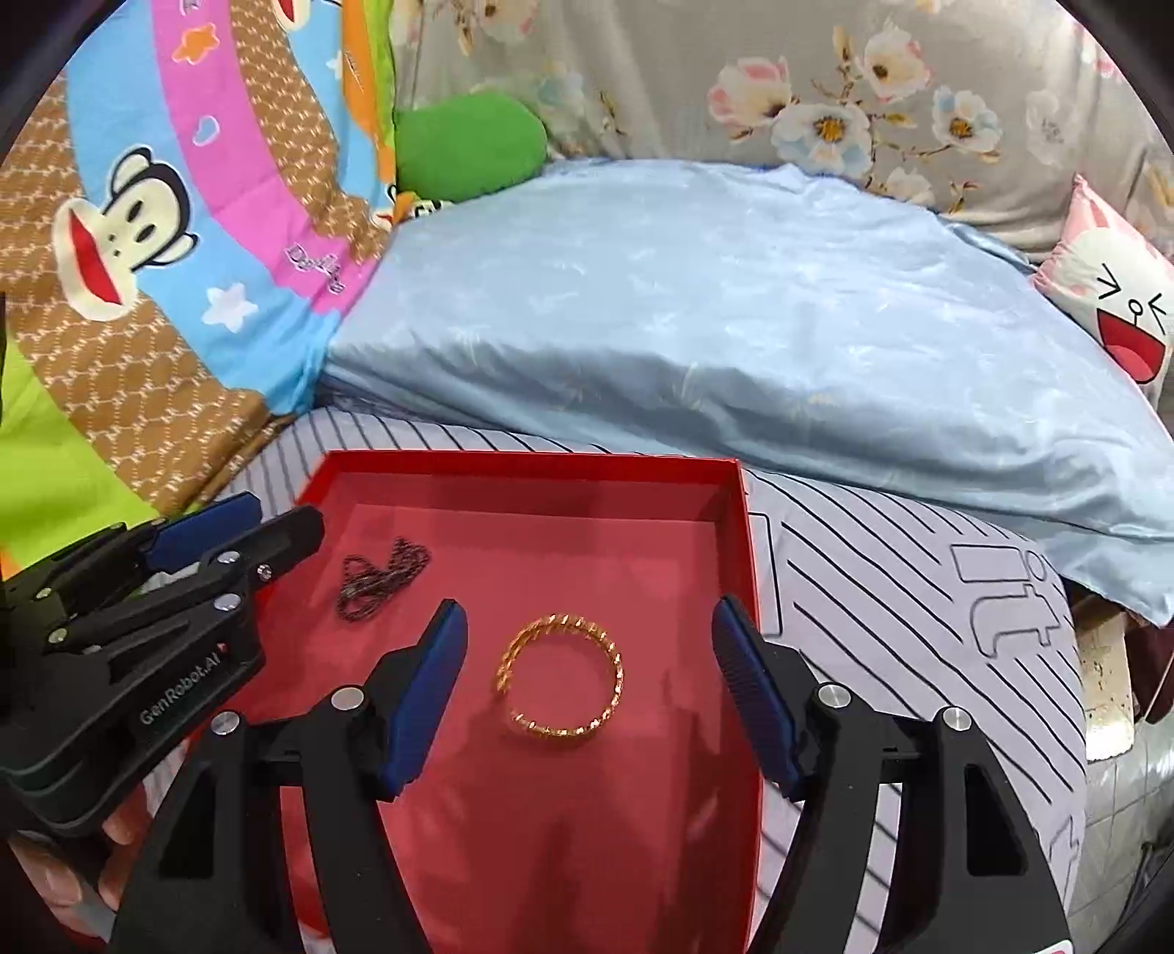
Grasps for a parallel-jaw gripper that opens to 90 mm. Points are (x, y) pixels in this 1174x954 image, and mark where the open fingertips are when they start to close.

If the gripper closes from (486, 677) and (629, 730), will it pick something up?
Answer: No

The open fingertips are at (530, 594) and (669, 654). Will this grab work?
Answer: No

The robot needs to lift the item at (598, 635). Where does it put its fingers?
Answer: [[497, 637], [633, 718]]

